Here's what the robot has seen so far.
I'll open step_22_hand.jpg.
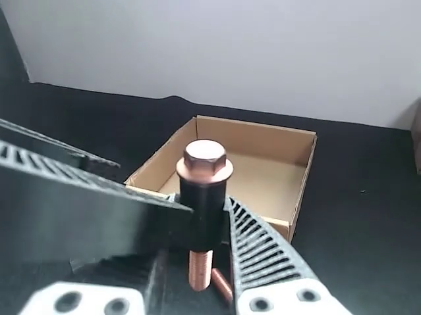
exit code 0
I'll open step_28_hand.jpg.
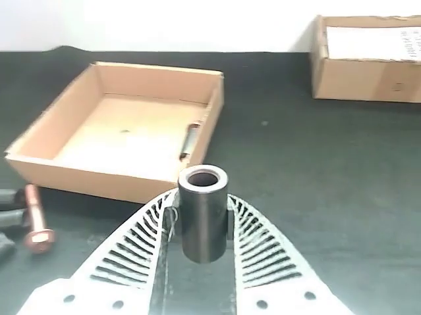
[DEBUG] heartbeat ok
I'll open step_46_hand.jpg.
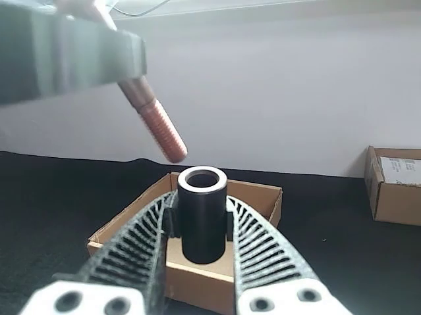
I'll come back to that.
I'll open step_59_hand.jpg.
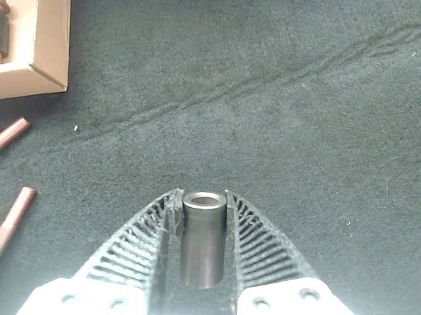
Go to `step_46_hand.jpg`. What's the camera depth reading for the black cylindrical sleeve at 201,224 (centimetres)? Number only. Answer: 11.5
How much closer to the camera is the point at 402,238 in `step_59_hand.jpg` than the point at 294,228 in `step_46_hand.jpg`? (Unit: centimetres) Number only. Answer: 17.7
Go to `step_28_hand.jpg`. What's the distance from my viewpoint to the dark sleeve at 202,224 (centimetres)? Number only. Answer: 11.5
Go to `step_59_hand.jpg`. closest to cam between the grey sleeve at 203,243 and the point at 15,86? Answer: grey sleeve at 203,243
